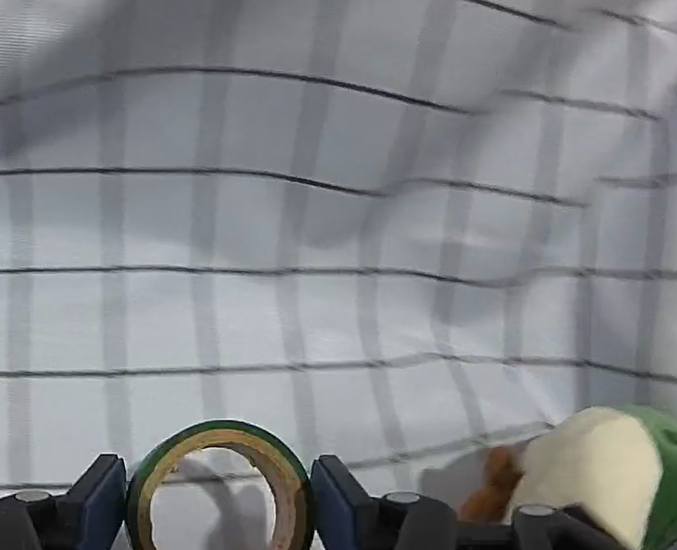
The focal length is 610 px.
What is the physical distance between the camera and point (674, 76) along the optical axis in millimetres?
261

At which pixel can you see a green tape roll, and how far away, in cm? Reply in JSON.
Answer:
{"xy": [219, 518], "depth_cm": 18.3}

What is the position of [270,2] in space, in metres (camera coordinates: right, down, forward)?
(-0.022, -0.104, 0.215)

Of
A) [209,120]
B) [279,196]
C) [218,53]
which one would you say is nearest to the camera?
[218,53]

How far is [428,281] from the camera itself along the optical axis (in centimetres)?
29.8

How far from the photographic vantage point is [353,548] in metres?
0.10

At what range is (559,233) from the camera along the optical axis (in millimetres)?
299

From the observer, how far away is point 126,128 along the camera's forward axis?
244 millimetres

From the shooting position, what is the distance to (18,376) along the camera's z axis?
0.654ft

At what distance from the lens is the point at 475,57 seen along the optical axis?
24.7 centimetres

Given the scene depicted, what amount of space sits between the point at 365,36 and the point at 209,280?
12.1 cm

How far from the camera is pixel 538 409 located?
268 millimetres

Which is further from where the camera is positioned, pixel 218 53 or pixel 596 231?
pixel 596 231

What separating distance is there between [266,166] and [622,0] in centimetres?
18.7

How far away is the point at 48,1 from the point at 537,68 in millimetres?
206

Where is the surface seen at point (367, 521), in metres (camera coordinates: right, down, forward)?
(0.007, 0.046, 0.108)

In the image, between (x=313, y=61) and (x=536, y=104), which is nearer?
(x=313, y=61)

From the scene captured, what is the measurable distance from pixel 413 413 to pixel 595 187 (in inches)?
5.79
